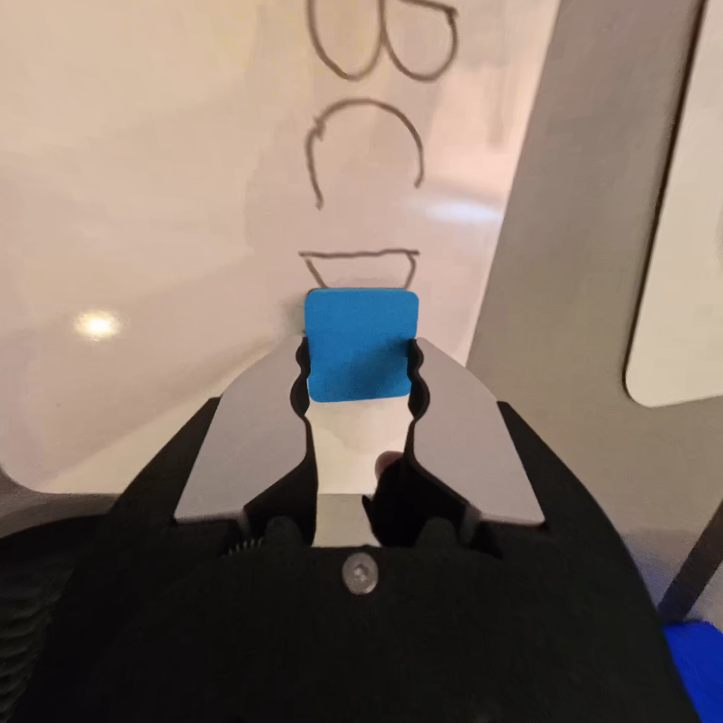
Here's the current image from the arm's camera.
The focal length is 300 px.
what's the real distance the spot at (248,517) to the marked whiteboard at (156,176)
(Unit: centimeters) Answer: 13.4 cm
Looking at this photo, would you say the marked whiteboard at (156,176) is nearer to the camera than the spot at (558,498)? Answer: no
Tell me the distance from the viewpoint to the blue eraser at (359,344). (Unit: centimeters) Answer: 13.6 cm
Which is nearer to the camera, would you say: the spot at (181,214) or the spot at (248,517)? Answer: the spot at (248,517)
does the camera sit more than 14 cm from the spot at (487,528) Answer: no
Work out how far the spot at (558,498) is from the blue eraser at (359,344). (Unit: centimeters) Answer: 9.0 cm
